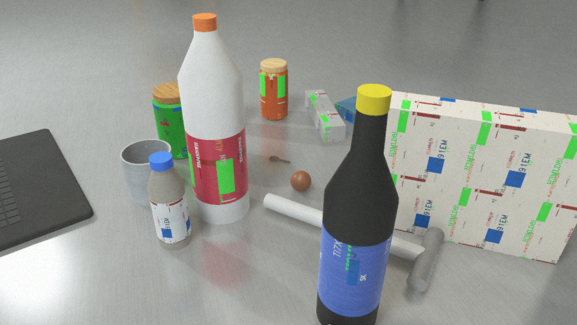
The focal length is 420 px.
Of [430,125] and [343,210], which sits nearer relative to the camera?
[343,210]

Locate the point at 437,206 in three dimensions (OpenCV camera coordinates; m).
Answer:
(0.217, 0.063, 0.614)

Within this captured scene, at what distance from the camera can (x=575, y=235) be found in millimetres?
654

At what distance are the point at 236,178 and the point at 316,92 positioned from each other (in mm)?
443

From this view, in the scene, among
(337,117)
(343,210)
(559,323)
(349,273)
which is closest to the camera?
(343,210)

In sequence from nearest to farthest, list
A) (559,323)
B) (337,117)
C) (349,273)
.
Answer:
(349,273), (559,323), (337,117)

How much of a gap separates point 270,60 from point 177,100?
0.848 ft

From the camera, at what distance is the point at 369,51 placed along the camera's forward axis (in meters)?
1.374

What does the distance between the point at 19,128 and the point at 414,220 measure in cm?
84.8

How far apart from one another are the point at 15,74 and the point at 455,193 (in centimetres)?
120.4

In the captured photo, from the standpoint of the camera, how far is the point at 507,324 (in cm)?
52.0

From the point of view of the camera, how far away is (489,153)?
54.8 cm

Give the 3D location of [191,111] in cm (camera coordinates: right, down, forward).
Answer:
(-13.1, -6.8, 56.7)

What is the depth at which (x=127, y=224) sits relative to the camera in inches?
26.29

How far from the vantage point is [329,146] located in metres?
0.871

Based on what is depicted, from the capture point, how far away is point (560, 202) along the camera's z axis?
55.1 centimetres

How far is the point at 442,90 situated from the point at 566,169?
62.6 cm

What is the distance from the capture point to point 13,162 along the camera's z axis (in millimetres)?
792

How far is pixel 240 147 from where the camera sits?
616 millimetres

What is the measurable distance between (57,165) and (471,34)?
4.663ft

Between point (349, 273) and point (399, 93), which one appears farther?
point (399, 93)

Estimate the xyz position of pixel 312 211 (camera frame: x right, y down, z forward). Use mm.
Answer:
(37, 76, 659)

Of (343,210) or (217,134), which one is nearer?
(343,210)
